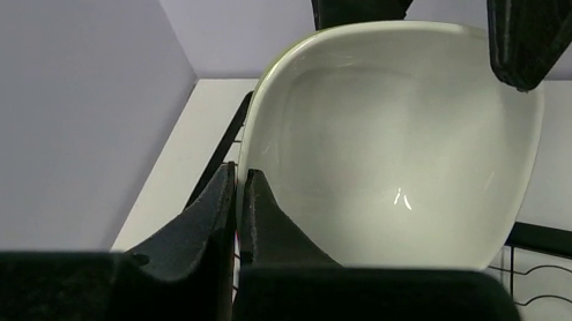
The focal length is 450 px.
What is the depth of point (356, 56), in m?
0.146
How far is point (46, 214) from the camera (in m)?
0.580
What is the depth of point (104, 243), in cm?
68.1
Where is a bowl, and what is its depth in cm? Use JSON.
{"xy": [391, 146], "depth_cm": 17.5}
